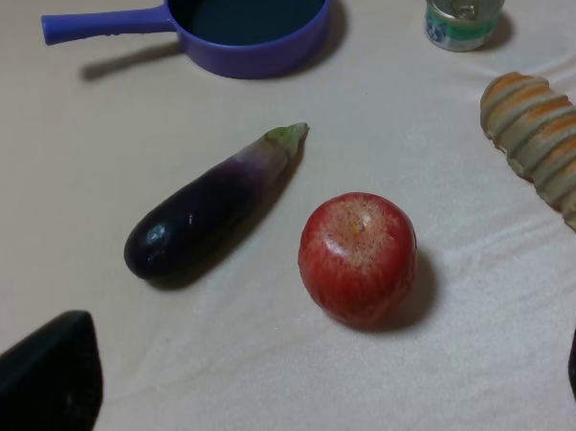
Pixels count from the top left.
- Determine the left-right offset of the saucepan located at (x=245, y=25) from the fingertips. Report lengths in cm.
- About 5.7 centimeters to the left, I think.
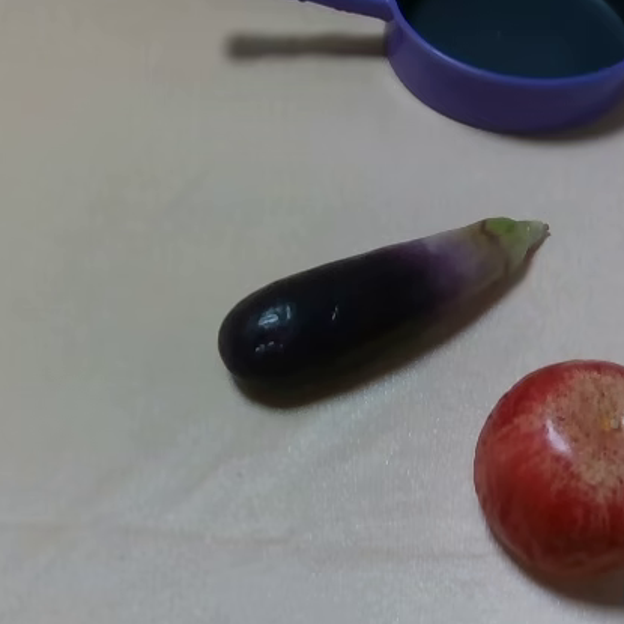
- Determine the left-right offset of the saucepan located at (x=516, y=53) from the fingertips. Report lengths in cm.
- About 15.6 centimeters to the right, I think.
